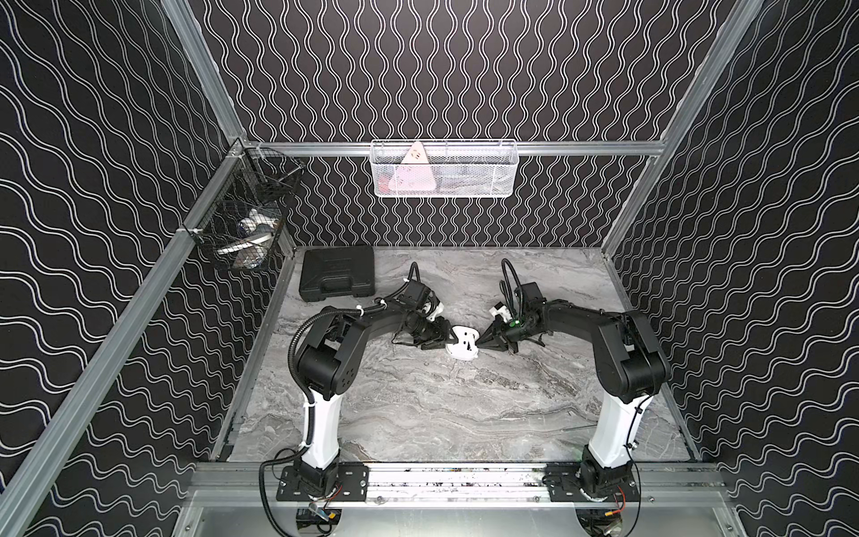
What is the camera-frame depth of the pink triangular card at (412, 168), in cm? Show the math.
Edges: (412, 144), (412, 191)
Actual size ~ 12.2 cm
Size in the image = 191 - 144 = 47 px
Focal length ~ 330 px
Distance from the camera = focal length * actual size / size in the image = 330 * 12.2 / 47 = 85.7 cm
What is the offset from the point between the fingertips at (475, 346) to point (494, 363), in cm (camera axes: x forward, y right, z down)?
1.4, 5.5, 5.1
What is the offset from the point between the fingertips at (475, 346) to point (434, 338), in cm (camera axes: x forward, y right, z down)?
-6.5, -11.6, -3.3
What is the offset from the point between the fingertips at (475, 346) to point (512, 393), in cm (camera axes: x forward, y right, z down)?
-4.0, 9.3, 12.0
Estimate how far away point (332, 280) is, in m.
1.07
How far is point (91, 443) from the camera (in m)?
0.54
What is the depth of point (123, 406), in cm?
58.9
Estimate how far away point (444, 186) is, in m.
0.91
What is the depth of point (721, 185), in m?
0.77
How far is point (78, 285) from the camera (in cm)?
113.5
